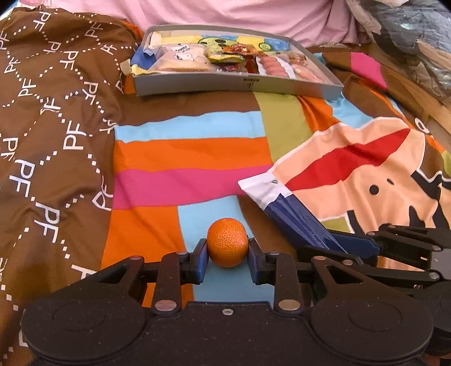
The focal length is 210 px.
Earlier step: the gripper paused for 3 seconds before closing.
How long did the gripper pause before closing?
It paused for 3 seconds.
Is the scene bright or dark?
Bright and clearly lit
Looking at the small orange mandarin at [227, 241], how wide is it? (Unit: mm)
About 28 millimeters, judging by the image.
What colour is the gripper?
Black
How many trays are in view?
There is one tray in view.
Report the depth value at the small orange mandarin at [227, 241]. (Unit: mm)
It's 135 millimeters away.
